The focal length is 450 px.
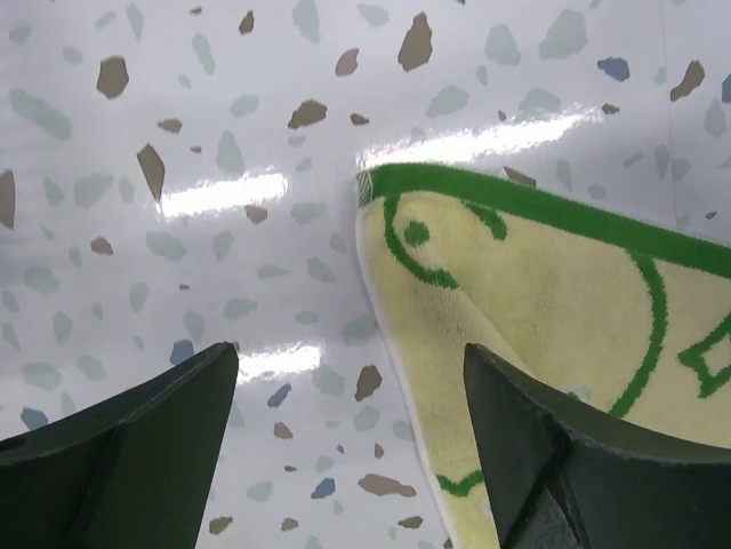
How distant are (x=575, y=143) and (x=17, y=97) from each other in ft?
0.857

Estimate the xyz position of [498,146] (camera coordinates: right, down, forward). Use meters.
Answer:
(0.059, -0.062, 0.209)

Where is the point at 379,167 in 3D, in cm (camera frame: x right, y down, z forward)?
(0.3, -5.2, 21.0)

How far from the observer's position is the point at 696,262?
21.7 cm

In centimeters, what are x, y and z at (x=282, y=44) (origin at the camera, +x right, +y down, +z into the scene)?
(-4.1, -10.6, 20.1)

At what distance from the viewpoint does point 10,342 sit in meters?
0.225

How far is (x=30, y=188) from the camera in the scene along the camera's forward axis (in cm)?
21.2

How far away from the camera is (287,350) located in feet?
0.741

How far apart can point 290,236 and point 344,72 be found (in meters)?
0.079

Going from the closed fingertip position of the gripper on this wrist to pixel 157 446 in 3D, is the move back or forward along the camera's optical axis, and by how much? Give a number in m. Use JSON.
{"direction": "back", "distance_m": 0.056}

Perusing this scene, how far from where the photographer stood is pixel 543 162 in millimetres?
210

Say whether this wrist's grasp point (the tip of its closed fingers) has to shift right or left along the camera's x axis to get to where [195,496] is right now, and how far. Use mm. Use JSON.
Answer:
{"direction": "left", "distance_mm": 37}

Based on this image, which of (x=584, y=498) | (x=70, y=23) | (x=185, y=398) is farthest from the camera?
(x=70, y=23)

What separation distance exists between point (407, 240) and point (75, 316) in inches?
6.73

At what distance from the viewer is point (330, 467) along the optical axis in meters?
0.237

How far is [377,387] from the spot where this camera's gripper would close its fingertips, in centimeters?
8.7

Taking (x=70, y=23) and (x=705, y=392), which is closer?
(x=70, y=23)

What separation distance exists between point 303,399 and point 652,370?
0.593 ft

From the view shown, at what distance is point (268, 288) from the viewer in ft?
0.723

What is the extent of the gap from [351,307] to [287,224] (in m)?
0.051

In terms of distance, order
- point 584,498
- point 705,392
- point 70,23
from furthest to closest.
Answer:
point 705,392, point 70,23, point 584,498

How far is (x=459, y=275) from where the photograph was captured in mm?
219

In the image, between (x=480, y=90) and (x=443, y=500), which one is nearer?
(x=480, y=90)

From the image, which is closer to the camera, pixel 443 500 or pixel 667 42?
pixel 667 42

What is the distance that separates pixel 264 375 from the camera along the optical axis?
0.749ft

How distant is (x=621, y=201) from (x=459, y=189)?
79mm

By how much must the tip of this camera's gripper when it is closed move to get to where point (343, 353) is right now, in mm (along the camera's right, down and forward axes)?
(-7, 14, 78)
